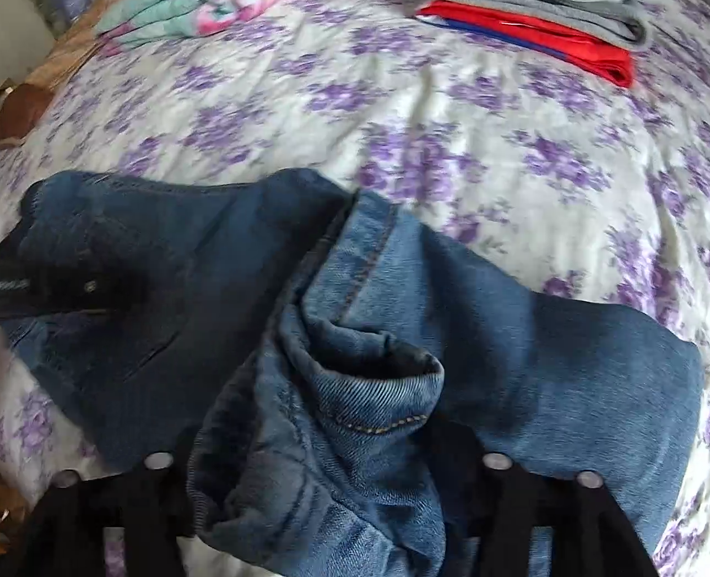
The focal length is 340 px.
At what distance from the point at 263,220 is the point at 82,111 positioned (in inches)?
14.12

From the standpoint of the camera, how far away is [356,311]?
11.5 centimetres

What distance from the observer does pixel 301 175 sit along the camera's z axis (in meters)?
0.166

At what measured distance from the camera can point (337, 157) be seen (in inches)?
7.49

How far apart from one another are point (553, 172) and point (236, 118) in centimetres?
21.7

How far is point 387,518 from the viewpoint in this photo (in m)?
0.090

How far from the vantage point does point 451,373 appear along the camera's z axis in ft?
0.399

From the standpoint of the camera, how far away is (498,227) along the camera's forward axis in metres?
0.160

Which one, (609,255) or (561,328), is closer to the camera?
(561,328)

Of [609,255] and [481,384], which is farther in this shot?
[609,255]

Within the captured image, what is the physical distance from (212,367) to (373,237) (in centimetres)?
8.7

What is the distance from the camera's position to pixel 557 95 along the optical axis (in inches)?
7.71

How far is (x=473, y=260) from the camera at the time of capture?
0.134m

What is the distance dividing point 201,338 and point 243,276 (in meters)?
0.035

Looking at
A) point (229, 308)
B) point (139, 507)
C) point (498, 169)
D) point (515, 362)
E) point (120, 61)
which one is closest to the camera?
point (139, 507)

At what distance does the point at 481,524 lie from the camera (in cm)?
6.2

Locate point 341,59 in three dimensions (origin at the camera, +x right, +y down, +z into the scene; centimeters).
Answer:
(-0.7, -18.6, 23.1)

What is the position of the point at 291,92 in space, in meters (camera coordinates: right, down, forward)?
(-0.044, -0.148, 0.221)

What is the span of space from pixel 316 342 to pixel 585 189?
177mm

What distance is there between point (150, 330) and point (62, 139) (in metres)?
0.329

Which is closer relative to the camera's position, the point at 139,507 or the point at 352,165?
the point at 139,507

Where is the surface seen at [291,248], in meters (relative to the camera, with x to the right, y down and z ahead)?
(-0.029, -0.019, 0.155)

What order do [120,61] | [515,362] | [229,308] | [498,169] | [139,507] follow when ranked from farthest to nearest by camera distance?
[120,61]
[498,169]
[229,308]
[515,362]
[139,507]
